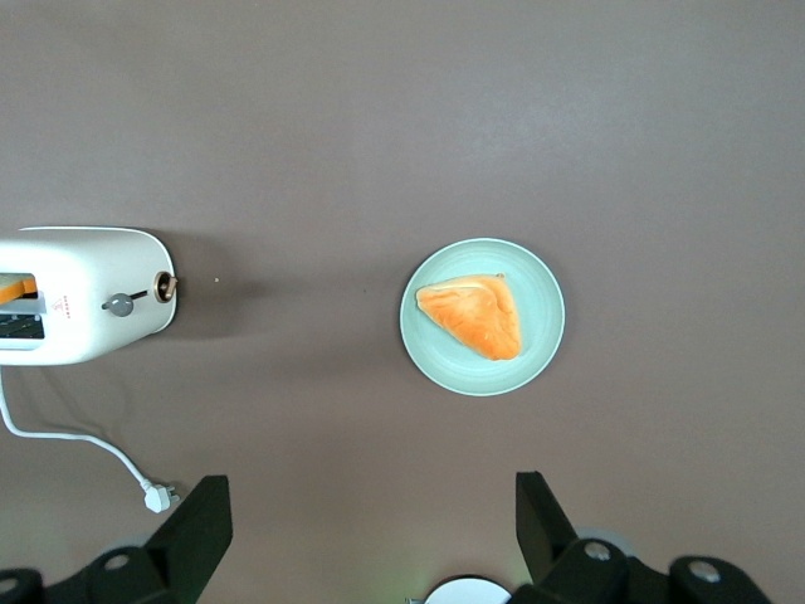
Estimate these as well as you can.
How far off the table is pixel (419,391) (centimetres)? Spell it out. Zero centimetres.
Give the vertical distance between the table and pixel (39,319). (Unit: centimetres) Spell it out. Fifteen centimetres.
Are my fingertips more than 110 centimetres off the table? Nope.
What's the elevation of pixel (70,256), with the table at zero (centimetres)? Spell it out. Fifteen centimetres.
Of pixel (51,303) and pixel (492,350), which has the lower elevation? Pixel (492,350).
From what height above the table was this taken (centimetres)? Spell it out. Sixty centimetres.
